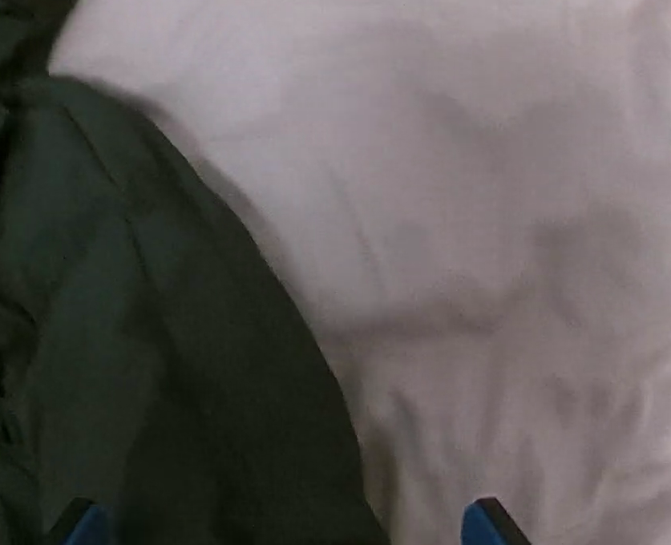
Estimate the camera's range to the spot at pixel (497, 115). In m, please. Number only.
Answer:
0.153
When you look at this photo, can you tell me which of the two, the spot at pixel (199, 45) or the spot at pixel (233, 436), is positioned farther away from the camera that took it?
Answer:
spot at pixel (199, 45)
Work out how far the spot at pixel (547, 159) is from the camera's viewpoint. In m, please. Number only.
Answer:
0.146
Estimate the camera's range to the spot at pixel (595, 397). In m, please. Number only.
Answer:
0.144
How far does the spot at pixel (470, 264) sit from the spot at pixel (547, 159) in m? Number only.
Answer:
0.043
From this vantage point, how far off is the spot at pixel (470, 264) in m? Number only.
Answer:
0.155
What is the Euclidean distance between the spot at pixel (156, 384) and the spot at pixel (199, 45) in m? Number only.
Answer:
0.146
